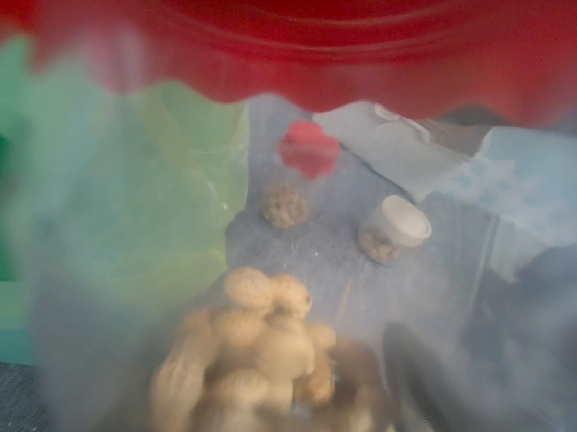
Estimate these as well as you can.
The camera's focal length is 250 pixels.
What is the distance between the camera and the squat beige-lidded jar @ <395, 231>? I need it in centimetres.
around 32.6 cm
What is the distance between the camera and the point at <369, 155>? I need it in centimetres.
around 53.1 cm
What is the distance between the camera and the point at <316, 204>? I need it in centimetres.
around 40.5 cm
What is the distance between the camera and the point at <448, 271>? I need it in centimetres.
around 41.4 cm
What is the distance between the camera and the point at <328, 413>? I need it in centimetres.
around 6.6 cm
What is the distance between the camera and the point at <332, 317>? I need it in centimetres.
around 29.3 cm
